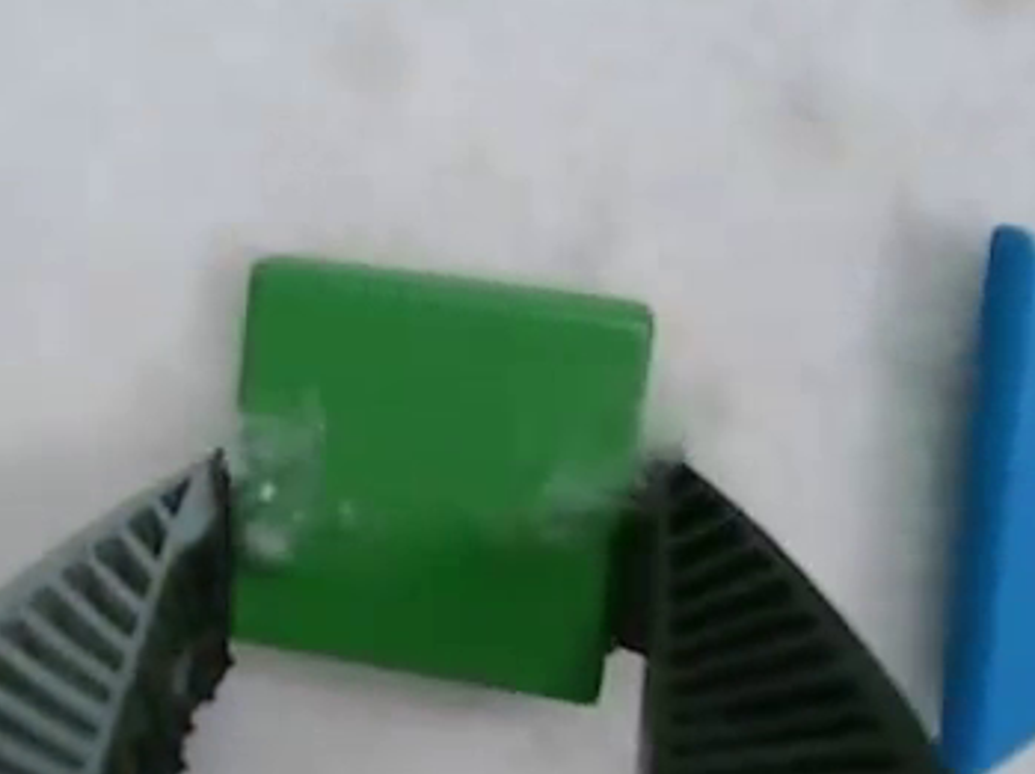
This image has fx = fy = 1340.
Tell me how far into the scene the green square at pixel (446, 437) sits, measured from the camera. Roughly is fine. Estimated at 4 in.
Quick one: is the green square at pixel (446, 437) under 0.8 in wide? Nope
